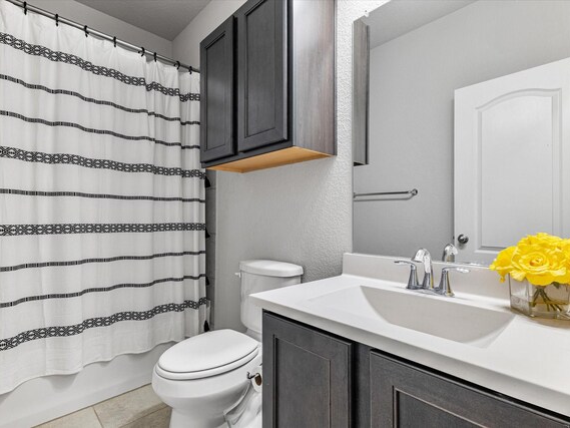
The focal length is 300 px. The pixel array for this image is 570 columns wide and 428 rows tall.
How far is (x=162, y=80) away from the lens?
1.99 m

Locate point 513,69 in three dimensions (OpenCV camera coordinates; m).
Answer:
(0.69, -0.44, 0.95)

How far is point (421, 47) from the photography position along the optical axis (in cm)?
115

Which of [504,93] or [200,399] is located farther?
[200,399]

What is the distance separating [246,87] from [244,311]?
1.11 meters

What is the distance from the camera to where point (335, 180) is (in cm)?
138

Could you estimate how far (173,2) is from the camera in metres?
2.16

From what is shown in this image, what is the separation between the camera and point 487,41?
1.00 meters

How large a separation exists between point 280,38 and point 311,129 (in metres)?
0.37

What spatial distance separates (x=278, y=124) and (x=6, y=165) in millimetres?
1341

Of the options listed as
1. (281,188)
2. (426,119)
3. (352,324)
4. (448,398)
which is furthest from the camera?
(281,188)

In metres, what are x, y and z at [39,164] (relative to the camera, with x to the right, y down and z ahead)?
(-1.27, -0.25, 1.51)

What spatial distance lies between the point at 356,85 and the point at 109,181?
1459 millimetres

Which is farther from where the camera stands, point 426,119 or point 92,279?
point 92,279

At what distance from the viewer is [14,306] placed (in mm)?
1412

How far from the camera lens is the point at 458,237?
104 centimetres

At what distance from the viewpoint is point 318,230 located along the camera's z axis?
1.46 m

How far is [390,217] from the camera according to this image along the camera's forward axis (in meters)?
1.22

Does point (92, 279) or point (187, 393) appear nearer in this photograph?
point (187, 393)

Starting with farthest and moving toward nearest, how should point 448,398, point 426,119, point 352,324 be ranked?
point 426,119
point 352,324
point 448,398

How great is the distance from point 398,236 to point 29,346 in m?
1.84

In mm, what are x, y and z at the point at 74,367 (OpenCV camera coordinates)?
(-1140, 830, 1586)

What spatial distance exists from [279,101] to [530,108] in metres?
0.80
